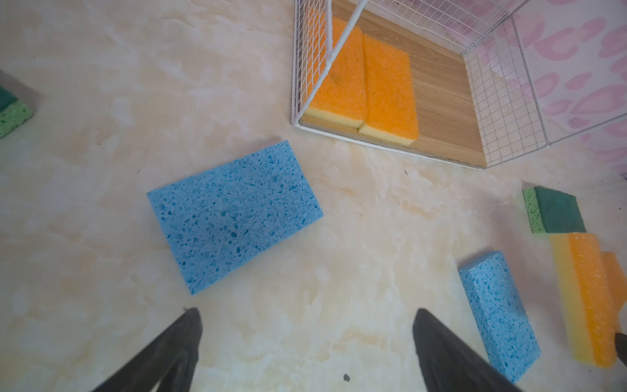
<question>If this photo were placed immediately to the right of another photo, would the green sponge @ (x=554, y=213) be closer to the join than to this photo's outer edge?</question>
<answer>no</answer>
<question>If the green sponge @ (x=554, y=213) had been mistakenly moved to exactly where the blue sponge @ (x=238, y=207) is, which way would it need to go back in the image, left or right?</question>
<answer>right</answer>
